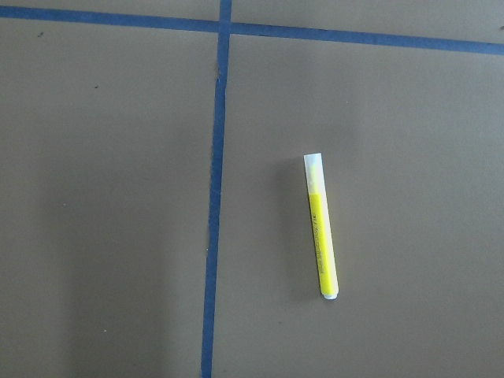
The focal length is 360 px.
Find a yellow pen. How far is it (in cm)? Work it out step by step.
Pixel: (323, 238)
Edge pixels: (311, 154), (330, 298)
Size in the image = sqrt((330 - 311)^2 + (298 - 154)^2) = 145 px
Actual size: about 13.3 cm
Depth = focal length * actual size / size in the image = 360 * 13.3 / 145 = 33.0 cm
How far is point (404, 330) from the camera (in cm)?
34.7
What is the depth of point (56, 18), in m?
0.32
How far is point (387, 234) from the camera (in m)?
0.34
